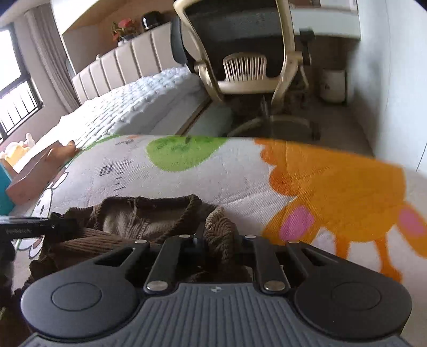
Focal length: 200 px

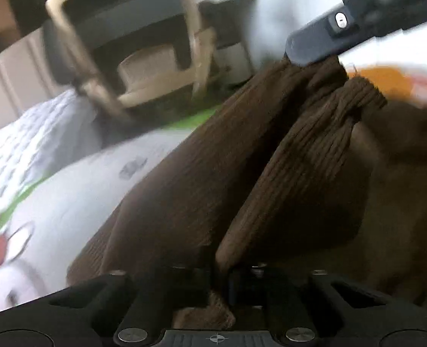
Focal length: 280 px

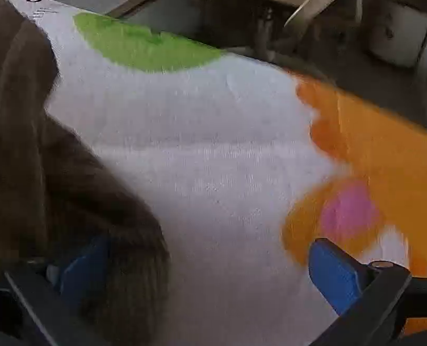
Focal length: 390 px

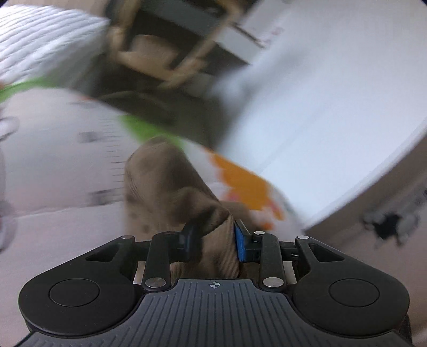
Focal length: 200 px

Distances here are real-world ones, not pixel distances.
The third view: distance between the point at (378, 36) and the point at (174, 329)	175 centimeters.
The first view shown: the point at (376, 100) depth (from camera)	74 centimeters.
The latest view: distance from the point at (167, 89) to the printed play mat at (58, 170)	77 centimeters.
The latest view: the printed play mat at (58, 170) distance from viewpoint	20 centimeters.
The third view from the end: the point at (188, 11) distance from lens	85 centimeters.
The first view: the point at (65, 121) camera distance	108 centimeters.
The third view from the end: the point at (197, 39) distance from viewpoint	90 centimeters.
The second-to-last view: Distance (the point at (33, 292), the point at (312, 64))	124 centimeters.
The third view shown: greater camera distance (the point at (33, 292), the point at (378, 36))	The point at (378, 36).
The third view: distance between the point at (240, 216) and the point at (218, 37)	110 centimeters.
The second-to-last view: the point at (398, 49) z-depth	155 centimeters.
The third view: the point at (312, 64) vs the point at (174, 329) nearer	The point at (174, 329).
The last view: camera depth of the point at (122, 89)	107 centimeters.
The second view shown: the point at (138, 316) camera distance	7 centimeters.
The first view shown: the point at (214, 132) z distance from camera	105 centimeters.
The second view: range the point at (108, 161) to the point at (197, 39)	75 centimeters.
